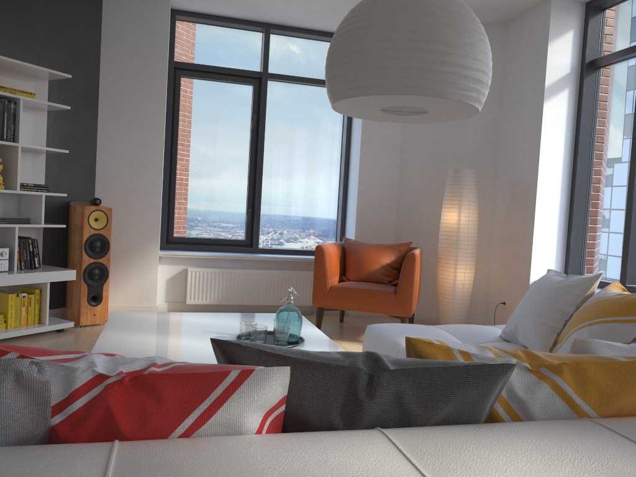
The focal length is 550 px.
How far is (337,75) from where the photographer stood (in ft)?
6.16

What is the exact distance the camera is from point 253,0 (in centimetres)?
511

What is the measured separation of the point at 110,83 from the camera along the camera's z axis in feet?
16.5

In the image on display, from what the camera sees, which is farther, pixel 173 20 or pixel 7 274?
pixel 173 20

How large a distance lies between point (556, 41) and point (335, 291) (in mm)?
2829

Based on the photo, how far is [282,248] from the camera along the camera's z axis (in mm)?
6018

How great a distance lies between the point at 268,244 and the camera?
598 centimetres

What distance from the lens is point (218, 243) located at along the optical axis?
579 centimetres

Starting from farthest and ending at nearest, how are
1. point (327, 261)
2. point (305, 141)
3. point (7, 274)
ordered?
point (305, 141) > point (327, 261) > point (7, 274)

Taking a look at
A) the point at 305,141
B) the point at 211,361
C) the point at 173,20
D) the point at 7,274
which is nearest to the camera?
the point at 211,361

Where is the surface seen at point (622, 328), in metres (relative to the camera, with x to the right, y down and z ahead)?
(1.27, 0.38, 2.29)

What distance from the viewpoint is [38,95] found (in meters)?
4.49

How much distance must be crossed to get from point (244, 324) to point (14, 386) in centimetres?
180

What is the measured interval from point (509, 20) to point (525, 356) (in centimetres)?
488

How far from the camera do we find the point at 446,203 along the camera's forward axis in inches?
200

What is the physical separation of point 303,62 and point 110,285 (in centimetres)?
305

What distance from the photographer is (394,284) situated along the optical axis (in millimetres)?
4878

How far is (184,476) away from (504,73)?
17.4 ft

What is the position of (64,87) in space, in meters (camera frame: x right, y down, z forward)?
(-2.17, -1.29, 4.71)

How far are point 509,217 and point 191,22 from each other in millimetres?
3703

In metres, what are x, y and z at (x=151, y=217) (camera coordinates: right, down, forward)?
(-1.57, -0.20, 5.20)

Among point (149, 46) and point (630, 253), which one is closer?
point (630, 253)

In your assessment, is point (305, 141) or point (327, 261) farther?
point (305, 141)
